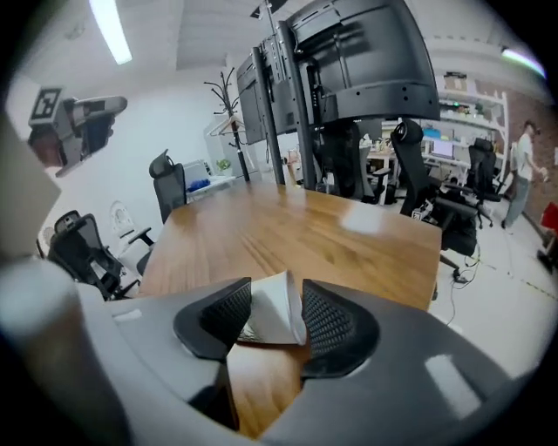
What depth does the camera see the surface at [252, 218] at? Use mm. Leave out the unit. 353
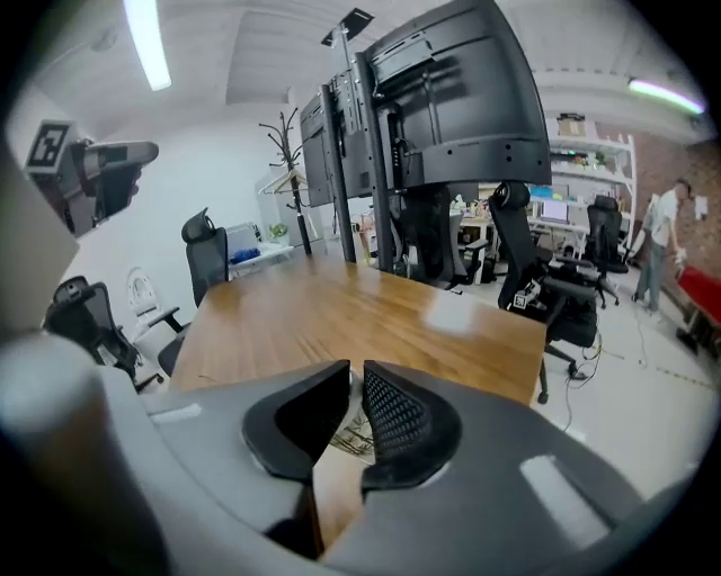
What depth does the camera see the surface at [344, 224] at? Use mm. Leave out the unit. 610
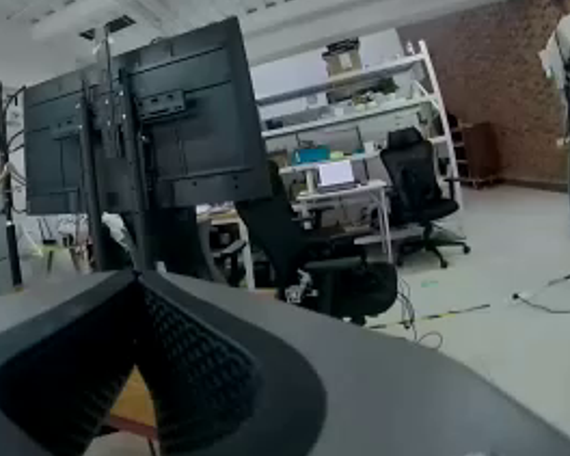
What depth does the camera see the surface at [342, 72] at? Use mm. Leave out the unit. 3067
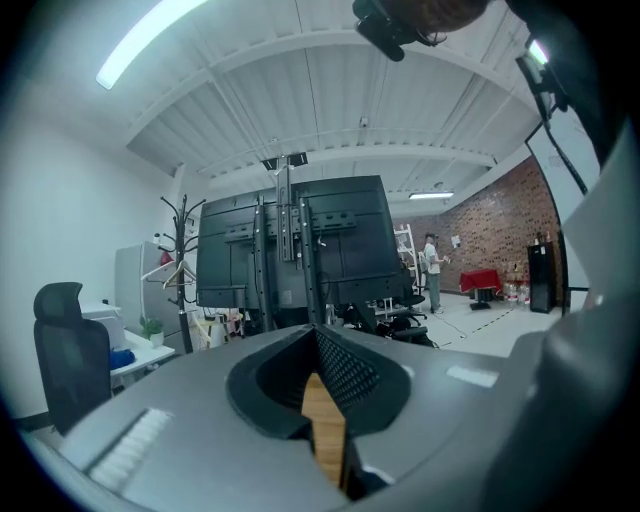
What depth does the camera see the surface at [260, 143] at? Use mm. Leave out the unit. 1589
